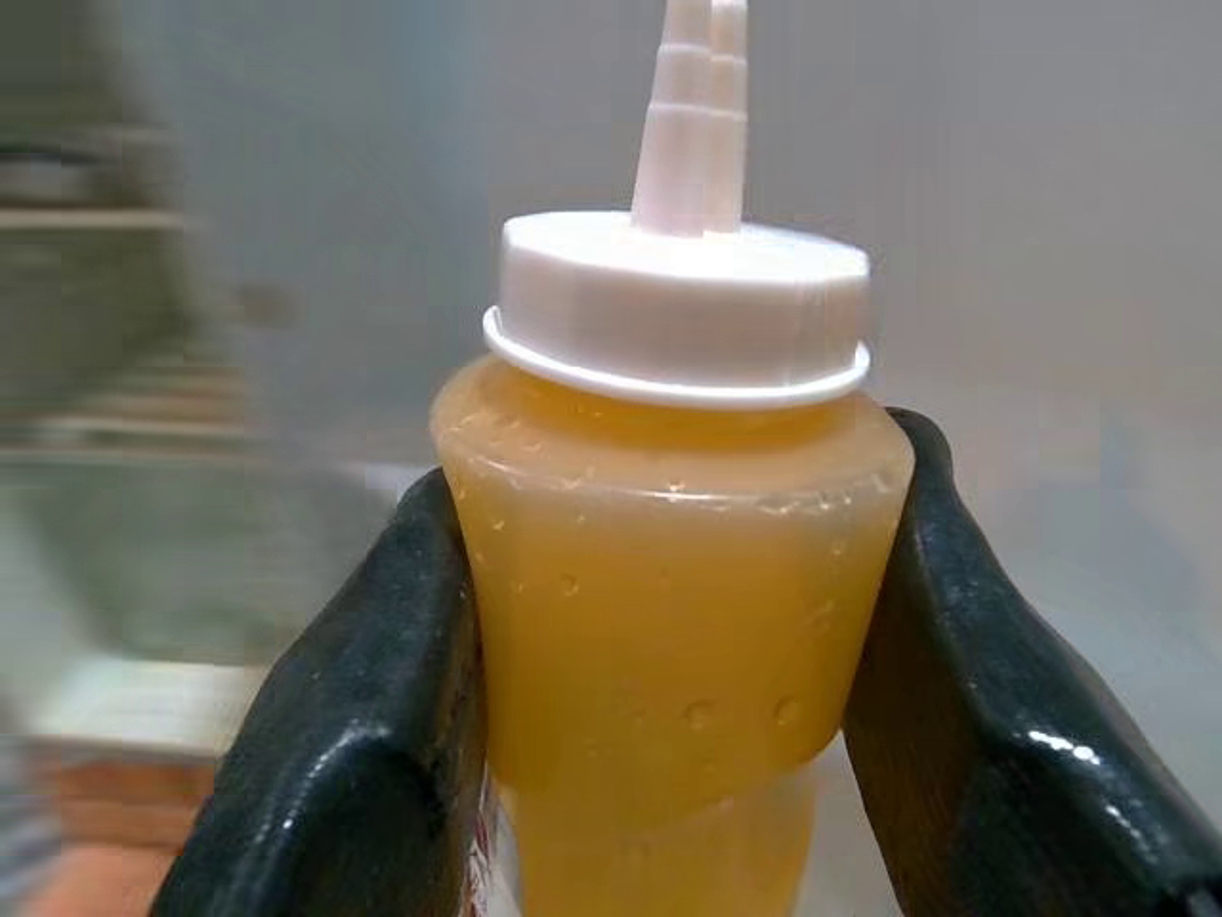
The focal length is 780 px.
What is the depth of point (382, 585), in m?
0.06
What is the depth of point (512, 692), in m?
0.07
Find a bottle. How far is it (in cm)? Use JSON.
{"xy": [676, 476], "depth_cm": 6.0}
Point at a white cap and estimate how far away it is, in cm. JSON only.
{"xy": [659, 304], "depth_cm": 5.9}
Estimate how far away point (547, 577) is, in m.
0.06
